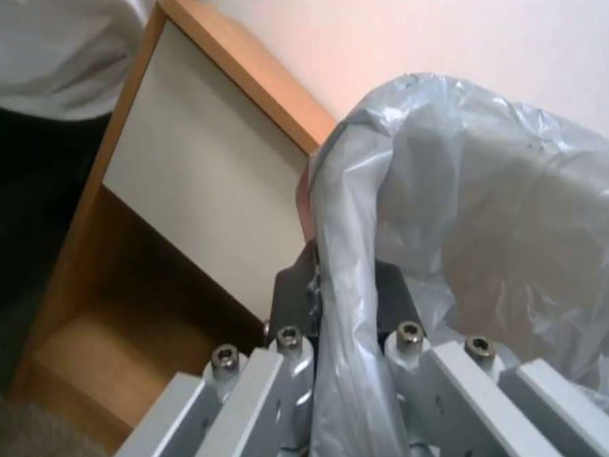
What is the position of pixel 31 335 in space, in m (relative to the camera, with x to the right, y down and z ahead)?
(-0.329, 0.097, 0.400)

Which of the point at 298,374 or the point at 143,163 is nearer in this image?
the point at 298,374

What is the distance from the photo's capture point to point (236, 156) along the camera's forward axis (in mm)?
339

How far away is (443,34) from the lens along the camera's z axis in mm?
597

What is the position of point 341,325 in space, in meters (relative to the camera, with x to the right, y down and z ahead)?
(0.011, 0.022, 0.098)

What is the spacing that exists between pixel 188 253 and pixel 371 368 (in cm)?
31.2

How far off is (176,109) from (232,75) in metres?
0.067

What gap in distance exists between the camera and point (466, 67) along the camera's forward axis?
2.006ft

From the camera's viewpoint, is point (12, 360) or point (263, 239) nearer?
point (263, 239)

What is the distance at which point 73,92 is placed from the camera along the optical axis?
35.3 cm

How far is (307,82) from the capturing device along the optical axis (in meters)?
0.627

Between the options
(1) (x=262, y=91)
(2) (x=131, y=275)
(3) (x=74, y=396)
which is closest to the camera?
(1) (x=262, y=91)

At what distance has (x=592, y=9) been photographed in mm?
573

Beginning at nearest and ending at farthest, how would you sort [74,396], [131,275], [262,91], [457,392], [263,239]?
[457,392] < [262,91] < [263,239] < [74,396] < [131,275]

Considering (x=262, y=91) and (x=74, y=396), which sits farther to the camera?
(x=74, y=396)

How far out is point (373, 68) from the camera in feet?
2.026

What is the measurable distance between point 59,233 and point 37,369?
24.6 centimetres

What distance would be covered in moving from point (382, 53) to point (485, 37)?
0.605ft

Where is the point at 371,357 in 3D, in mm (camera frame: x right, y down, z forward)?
(19, 27, 94)

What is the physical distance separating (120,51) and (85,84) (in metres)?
0.061

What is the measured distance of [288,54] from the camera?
2.019 feet

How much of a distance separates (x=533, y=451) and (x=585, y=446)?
0.013m

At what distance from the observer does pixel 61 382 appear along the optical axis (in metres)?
0.420
